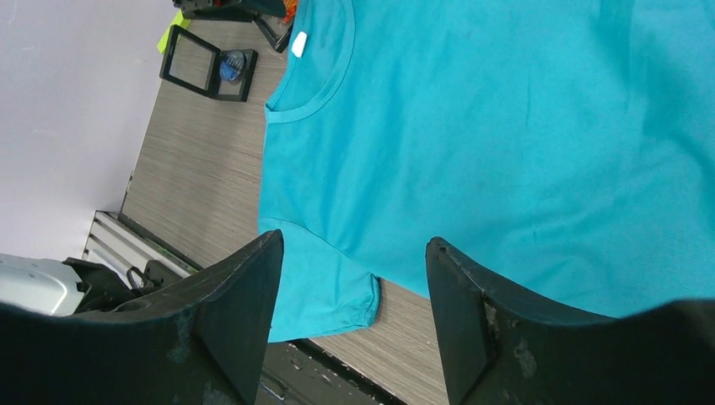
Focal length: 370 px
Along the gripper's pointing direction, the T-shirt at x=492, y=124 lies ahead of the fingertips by 16 cm.
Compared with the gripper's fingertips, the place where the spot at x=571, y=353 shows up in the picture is lower.
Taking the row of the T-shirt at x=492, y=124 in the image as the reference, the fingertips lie below it.
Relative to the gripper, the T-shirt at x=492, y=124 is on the right.
